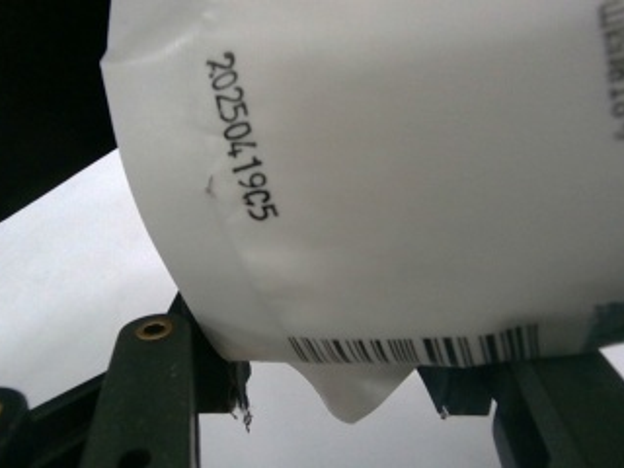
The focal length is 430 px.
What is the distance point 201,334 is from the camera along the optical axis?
3.09 inches

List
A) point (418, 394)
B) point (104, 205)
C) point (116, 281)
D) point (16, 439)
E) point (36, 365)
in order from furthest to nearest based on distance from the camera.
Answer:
point (104, 205) > point (116, 281) > point (36, 365) > point (418, 394) > point (16, 439)

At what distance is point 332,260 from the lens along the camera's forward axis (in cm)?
6.3

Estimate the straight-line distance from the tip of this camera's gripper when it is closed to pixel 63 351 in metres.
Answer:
0.187

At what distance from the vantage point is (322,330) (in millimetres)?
68

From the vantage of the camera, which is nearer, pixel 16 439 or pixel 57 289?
pixel 16 439

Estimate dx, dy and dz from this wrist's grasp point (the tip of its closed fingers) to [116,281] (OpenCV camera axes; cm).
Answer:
(-12.5, 2.3, 14.5)

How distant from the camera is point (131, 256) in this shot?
0.274 meters

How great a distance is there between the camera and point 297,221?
0.201 feet

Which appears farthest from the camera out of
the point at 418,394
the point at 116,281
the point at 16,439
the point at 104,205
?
the point at 104,205

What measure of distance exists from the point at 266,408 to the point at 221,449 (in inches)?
0.91

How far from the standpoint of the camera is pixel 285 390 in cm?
17.8

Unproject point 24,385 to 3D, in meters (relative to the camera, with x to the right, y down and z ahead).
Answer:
(-0.150, 0.079, 0.212)

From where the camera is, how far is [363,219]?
6.0 centimetres

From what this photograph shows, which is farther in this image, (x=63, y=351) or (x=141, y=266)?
(x=141, y=266)

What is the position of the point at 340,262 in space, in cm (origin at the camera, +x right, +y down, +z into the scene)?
(0.4, 0.4, 6.3)

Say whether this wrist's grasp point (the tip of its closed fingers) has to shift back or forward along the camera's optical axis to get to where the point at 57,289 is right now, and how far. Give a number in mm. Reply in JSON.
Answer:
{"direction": "forward", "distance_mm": 153}

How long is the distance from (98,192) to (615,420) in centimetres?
37.5

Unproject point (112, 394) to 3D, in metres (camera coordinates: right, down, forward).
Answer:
(-0.029, 0.023, 0.059)

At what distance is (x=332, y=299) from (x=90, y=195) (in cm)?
34.8

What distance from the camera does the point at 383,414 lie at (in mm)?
162

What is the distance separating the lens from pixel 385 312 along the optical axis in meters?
0.065

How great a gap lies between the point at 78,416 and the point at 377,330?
0.165 ft

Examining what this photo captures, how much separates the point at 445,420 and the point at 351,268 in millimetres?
119

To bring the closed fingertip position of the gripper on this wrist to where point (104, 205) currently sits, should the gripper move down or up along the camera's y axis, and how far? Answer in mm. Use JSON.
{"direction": "up", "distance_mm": 29}

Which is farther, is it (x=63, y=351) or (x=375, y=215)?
(x=63, y=351)
